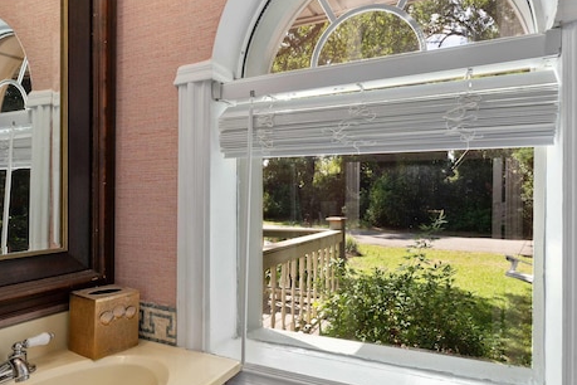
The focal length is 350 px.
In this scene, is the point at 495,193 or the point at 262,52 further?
the point at 262,52

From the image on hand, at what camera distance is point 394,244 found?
100 centimetres

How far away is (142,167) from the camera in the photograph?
3.76 ft

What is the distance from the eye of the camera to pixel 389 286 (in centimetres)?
101

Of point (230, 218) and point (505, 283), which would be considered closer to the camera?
point (505, 283)

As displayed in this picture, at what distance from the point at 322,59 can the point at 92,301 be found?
962 mm

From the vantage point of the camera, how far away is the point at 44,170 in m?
1.05

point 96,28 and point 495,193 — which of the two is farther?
point 96,28

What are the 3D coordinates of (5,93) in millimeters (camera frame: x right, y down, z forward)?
(-777, -270, 1008)

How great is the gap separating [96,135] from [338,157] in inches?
30.4

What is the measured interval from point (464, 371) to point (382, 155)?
614 millimetres

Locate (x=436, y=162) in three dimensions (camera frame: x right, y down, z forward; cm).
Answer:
(40, -8, 95)

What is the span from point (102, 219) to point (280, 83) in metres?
0.71

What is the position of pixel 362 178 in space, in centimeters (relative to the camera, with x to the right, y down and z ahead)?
(22, -4, 104)

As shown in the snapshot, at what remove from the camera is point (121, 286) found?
117 cm

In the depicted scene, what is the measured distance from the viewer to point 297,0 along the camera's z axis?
1.14 meters

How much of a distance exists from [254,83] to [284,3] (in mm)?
316

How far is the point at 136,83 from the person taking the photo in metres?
1.17

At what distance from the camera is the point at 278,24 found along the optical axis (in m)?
1.16

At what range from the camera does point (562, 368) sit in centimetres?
68

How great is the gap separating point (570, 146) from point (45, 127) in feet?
4.31
